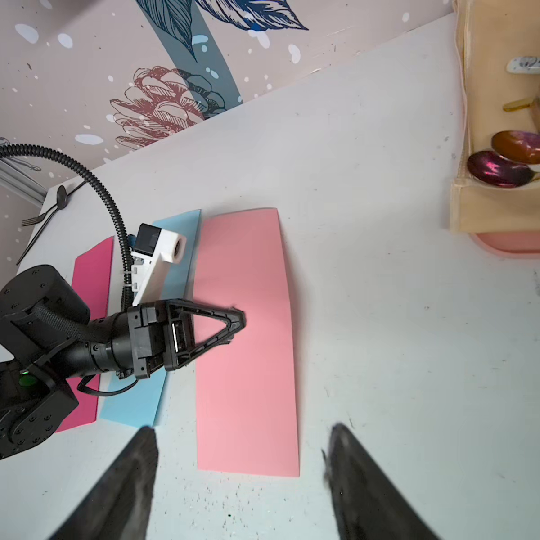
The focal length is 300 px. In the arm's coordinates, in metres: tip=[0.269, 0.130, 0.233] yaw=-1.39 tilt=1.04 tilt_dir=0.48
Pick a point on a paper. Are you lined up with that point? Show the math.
Paper: pixel (244, 374)
Going straight down, the gripper lands at: (358, 445)
Error right in the image: about -0.105 m
Error up in the image: about 0.063 m
Image right, in the arm's axes = (cos(yaw), sin(yaw)) = (cos(-1.39), sin(-1.39)) = (0.180, -0.984)
Image up, in the arm's axes = (-sin(yaw), cos(yaw)) = (0.984, 0.180)
Move = error right * image right + error up * image up = -0.105 * (0.180, -0.984) + 0.063 * (0.984, 0.180) = (0.043, 0.115) m
New position = tip + move = (0.269, 0.130) + (0.043, 0.115) = (0.312, 0.245) m
Distance to move = sqrt(0.043^2 + 0.115^2) = 0.123 m
Lined up (within 0.02 m)? 0.123 >= 0.02, so no
